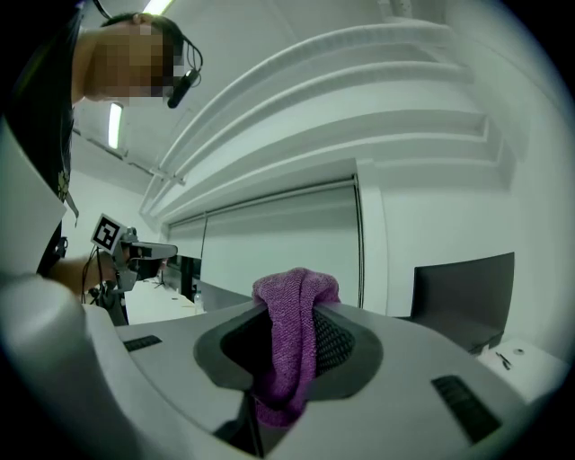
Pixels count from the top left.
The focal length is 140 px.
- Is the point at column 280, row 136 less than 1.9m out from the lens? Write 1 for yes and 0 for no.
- 1
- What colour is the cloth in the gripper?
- The cloth is purple.
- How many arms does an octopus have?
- Eight
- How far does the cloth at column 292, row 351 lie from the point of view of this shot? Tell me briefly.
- Around 0.071m.
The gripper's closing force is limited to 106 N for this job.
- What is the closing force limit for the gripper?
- 106 N
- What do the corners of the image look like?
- Dark and rounded off
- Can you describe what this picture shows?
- A fisheye view of a white room shows a gripper holding a cloth over a pale surface, with a person wearing a headset at the left and a dark screen at the right.
